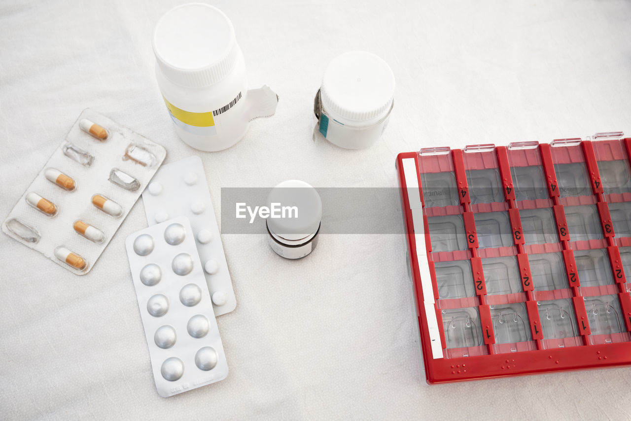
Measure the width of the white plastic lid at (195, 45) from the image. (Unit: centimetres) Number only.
4.3

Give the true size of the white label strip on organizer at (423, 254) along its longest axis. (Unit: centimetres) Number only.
10.8

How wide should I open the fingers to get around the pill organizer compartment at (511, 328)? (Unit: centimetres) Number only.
1.9

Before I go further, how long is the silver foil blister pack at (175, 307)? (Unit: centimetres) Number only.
9.3

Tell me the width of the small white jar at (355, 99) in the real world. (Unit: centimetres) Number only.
4.1

